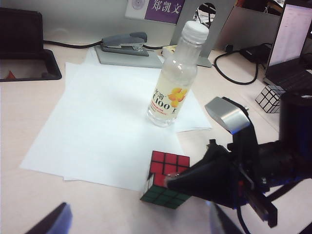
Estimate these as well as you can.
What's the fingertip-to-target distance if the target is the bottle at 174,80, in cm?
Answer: 30.4
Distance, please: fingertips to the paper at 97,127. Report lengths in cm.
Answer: 32.5
